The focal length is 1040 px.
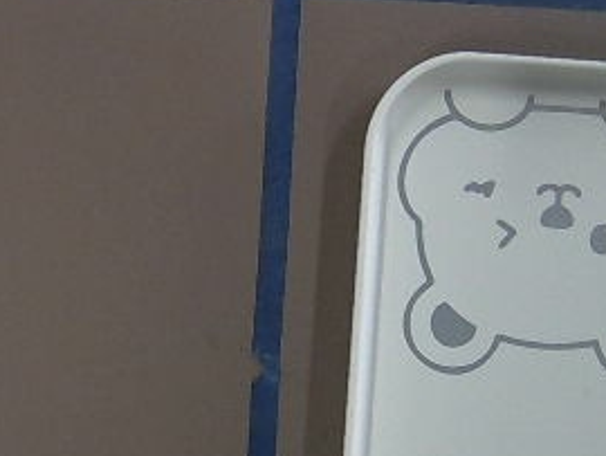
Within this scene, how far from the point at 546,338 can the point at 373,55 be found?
11.7 centimetres

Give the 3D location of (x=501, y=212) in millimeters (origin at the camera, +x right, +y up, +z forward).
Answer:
(69, 5, 380)

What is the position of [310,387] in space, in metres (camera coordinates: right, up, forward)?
(0.003, -0.056, 0.371)

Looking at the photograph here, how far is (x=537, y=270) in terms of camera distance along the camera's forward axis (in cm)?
38.2

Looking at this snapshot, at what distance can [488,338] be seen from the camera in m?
0.379

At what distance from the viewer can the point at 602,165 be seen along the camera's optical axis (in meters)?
0.385

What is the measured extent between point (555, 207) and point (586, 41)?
60mm

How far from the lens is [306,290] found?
0.371m

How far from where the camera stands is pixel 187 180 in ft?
1.195

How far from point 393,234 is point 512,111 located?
0.196 ft

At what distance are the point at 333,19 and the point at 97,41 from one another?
0.083 meters

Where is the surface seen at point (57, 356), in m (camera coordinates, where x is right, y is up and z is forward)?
(-0.086, -0.045, 0.358)

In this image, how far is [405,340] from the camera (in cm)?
37.4

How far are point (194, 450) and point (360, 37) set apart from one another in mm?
156

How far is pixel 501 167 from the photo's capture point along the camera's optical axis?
37.9cm

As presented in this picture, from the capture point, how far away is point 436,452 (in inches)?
14.81

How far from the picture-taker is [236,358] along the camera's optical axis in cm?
36.7

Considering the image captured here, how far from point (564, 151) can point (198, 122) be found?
12.9 cm
